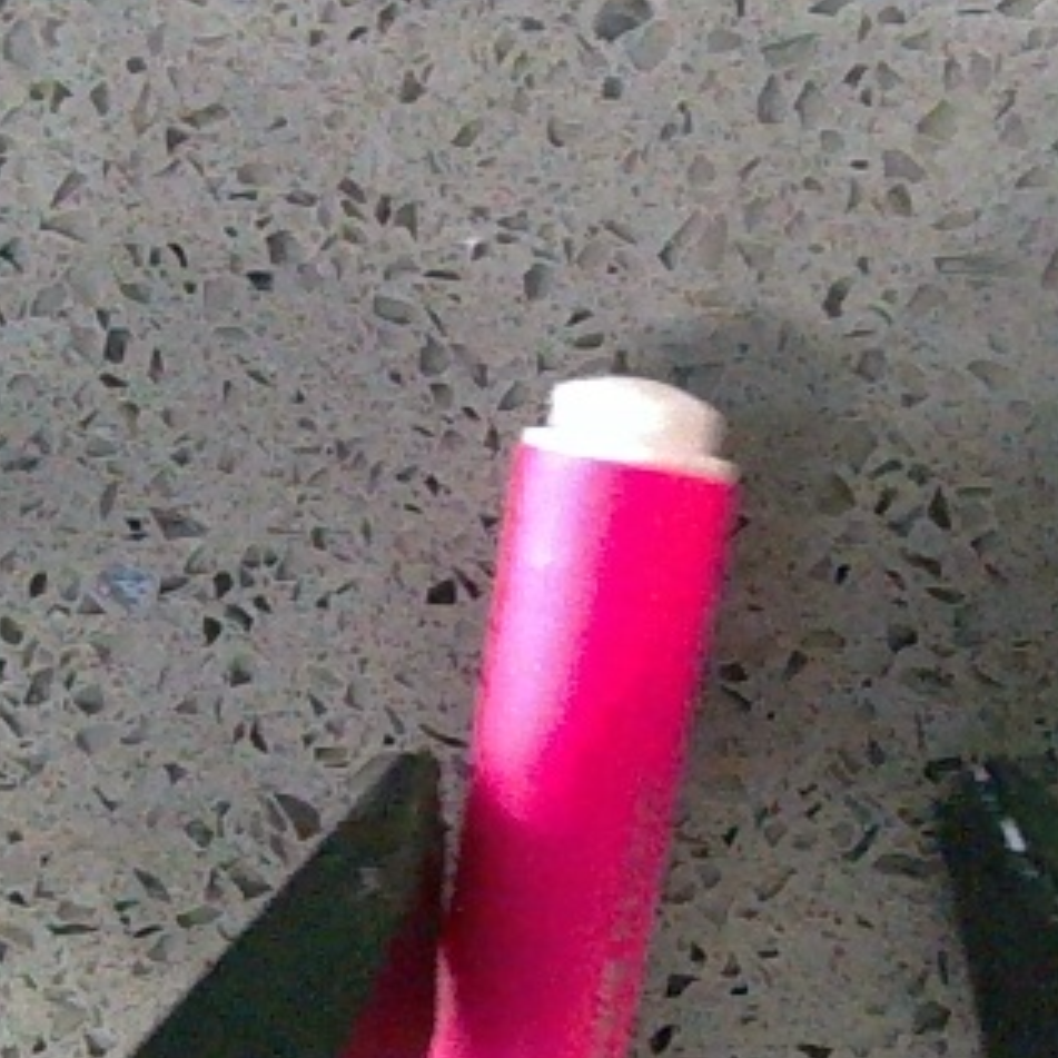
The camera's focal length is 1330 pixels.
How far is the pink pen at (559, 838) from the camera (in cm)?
9.3
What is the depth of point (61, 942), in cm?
11.5
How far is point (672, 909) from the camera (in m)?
0.108
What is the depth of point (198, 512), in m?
0.113
